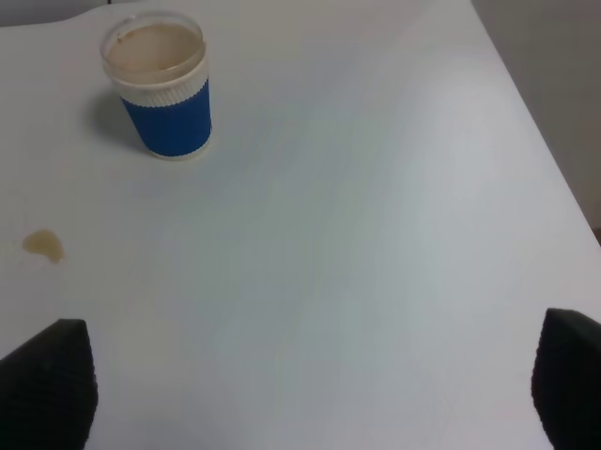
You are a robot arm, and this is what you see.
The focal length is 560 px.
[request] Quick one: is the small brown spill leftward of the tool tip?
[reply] yep
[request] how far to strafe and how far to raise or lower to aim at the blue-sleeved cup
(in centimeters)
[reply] 11 to the left and 3 up
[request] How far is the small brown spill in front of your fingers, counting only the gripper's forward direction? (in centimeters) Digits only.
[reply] 28
